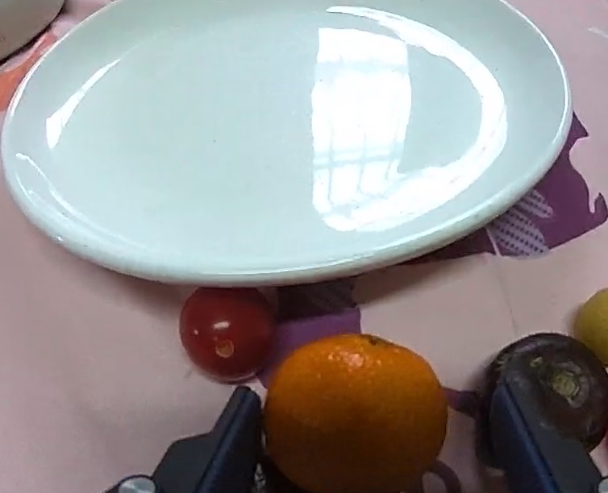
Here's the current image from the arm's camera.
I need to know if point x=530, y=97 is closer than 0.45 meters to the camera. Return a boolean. True
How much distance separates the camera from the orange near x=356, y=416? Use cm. About 10.2 centimeters.
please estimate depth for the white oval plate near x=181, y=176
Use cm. About 19.7 centimeters.
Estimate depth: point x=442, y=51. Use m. About 0.241 meters.
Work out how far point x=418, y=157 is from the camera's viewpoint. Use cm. About 19.6 centimeters.
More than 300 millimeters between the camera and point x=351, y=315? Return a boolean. False
